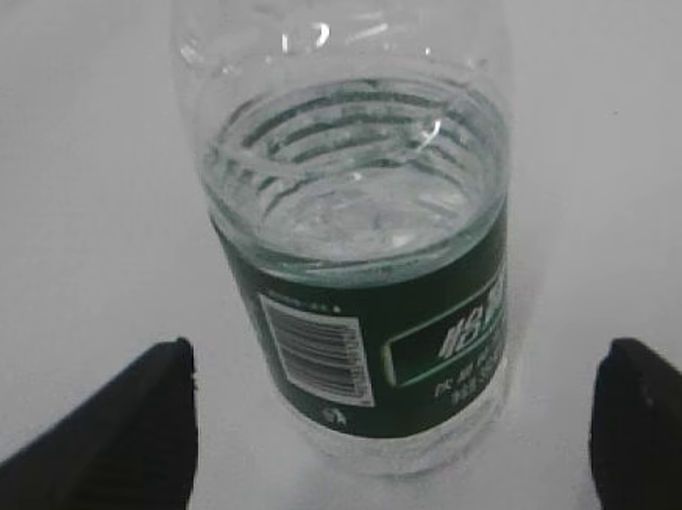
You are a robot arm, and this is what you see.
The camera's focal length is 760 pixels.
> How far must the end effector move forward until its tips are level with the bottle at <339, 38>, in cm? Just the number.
23.3
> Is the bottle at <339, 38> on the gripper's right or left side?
left
